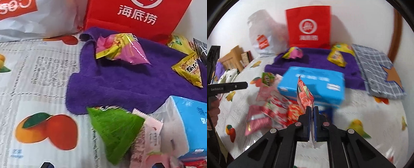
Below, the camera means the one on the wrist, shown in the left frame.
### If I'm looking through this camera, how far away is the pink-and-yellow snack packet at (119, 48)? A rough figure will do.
Somewhere near 283 millimeters.

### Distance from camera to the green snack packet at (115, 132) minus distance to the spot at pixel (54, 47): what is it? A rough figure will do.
About -159 millimeters.

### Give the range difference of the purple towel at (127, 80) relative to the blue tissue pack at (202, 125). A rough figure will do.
The purple towel at (127, 80) is 107 millimeters farther back.

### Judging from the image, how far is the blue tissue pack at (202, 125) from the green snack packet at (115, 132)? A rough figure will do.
Estimated: 126 millimeters.

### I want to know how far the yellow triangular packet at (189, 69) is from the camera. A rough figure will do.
Roughly 351 millimeters.

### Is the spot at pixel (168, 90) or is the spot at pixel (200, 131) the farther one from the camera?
the spot at pixel (168, 90)

